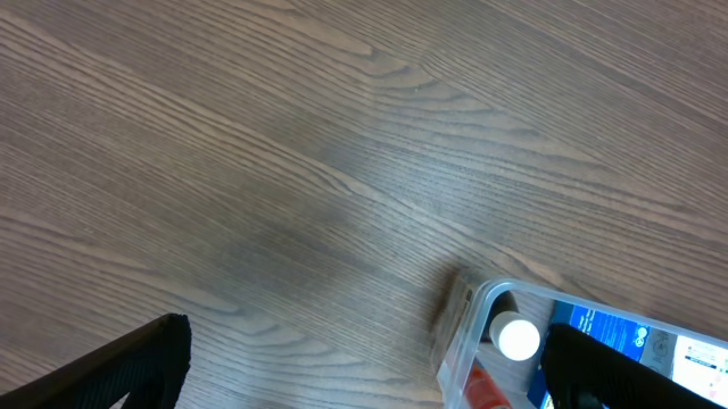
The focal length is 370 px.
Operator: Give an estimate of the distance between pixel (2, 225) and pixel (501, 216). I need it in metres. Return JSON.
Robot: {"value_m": 0.475}
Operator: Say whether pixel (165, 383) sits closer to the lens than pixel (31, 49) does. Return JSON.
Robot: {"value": true}
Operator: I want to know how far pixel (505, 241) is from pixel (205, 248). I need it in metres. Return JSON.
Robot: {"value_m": 0.296}
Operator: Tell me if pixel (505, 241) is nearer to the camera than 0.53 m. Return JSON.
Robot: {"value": true}
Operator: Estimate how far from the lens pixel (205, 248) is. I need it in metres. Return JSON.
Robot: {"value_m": 0.354}
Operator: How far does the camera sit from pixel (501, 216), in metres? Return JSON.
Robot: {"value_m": 0.372}
